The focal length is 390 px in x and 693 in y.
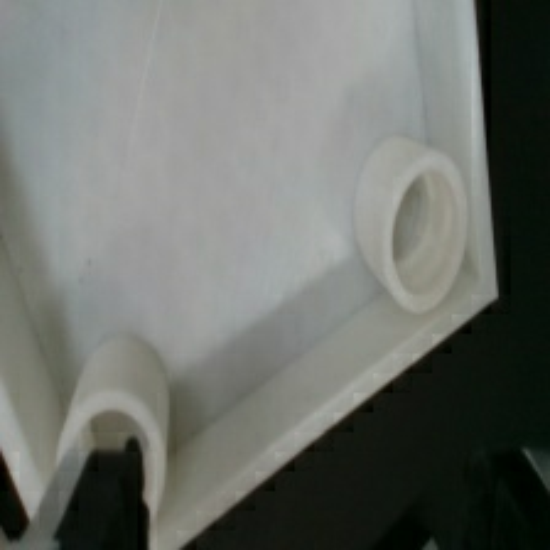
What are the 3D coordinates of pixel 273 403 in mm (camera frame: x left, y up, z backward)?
(2, -29, -149)

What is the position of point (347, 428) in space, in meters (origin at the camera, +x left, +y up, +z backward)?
(-0.031, -0.040, -0.174)

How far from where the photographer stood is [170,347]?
147mm

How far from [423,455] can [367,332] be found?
0.203 ft

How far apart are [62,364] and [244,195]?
0.07 m

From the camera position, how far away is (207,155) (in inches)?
5.43

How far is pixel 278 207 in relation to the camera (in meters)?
0.15

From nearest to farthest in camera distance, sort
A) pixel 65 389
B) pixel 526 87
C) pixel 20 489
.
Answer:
pixel 20 489 → pixel 65 389 → pixel 526 87

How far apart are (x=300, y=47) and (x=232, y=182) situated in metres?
0.04

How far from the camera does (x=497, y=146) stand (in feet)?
0.55

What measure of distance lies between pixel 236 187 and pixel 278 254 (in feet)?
0.07

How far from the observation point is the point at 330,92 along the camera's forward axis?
0.14 metres

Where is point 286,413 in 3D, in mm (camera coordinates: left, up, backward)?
(-3, -30, -143)

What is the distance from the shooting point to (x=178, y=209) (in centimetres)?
13.9

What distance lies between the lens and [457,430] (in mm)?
190

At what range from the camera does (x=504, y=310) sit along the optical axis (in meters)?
0.18

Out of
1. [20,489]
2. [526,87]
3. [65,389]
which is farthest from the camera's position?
[526,87]

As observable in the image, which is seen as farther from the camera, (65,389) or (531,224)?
(531,224)

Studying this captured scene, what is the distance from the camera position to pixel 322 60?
0.14 m

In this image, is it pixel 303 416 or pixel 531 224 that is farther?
pixel 531 224

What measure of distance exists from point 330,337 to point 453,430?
7.6 cm

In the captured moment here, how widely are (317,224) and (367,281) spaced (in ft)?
0.09

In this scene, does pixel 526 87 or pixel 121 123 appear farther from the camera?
pixel 526 87
